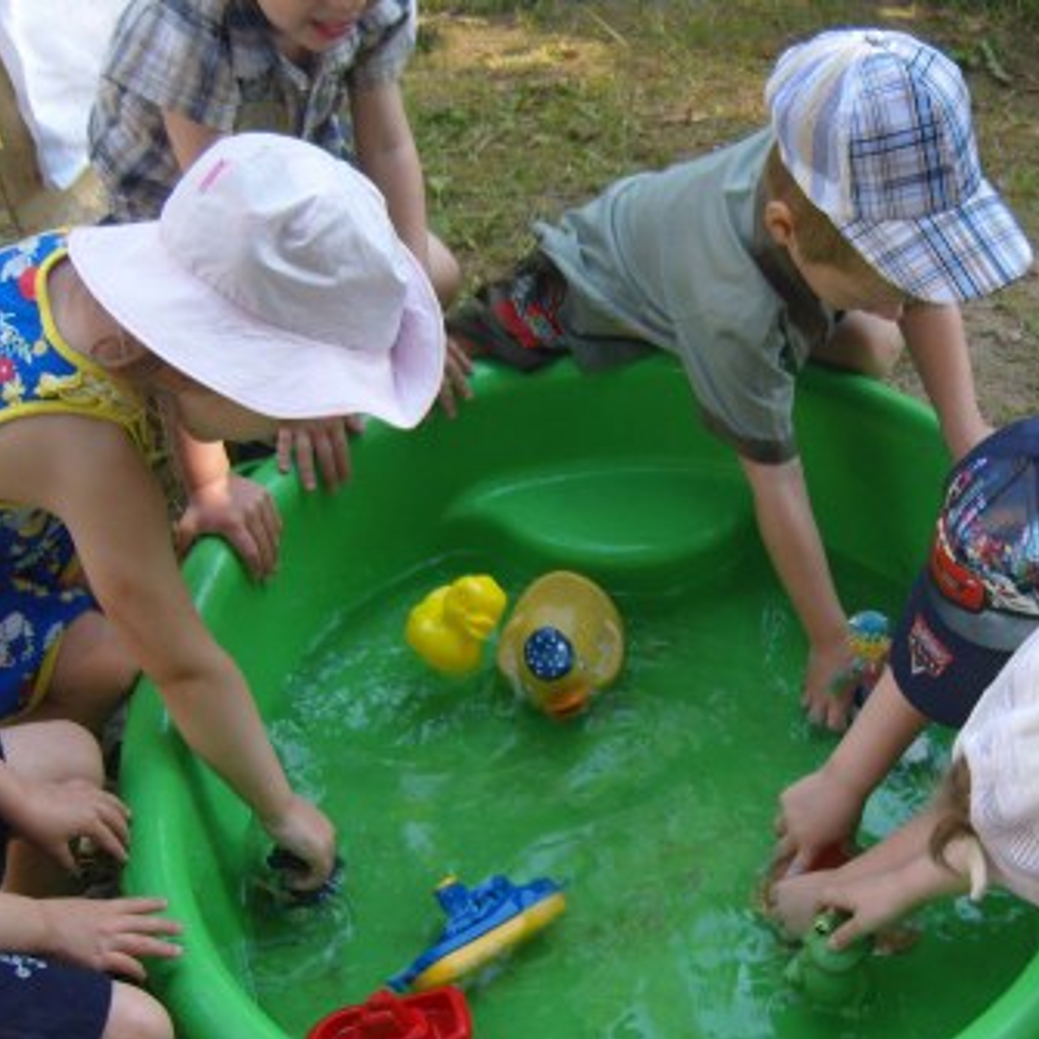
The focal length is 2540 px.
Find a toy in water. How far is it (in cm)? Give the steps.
Position in the image: (479, 928)
Endpoints: (386, 984), (556, 882)
Span in pixels = sqrt((556 - 386)^2 + (984 - 882)^2) = 198 px
Real span: about 14.5 cm
Depth = focal length * real span / span in pixels = 2540 * 14.5 / 198 = 186.0 cm
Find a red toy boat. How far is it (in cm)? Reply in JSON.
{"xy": [392, 1034], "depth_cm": 175.8}
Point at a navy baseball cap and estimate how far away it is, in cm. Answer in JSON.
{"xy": [1028, 550], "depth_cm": 156.0}
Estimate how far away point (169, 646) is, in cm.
170.0
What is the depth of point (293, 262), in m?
1.554
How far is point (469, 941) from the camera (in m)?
1.835
